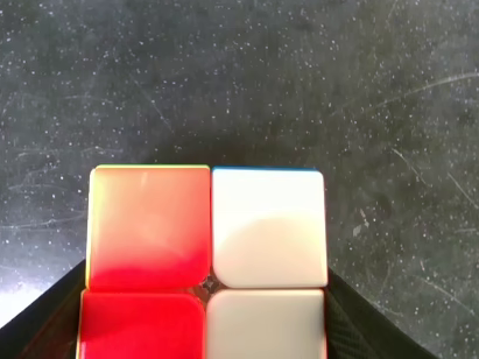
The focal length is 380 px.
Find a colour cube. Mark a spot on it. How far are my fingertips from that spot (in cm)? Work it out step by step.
Where the fingertips would meet: pixel (206, 270), depth ≈ 9.9 cm
Colour cube: pixel (190, 223), depth ≈ 8.8 cm
Forward = object depth − fingertip depth = 8.8 − 9.9 = -1.1 cm
Right of the fingertips ≈ -0.4 cm
Down from the fingertips ≈ -1.4 cm
Total distance = √(forward² + right² + down²) = √((-1.1)² + (-0.4)² + (-1.4)²) = 1.8 cm
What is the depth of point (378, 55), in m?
0.15
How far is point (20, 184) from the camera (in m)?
0.13
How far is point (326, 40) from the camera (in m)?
0.15
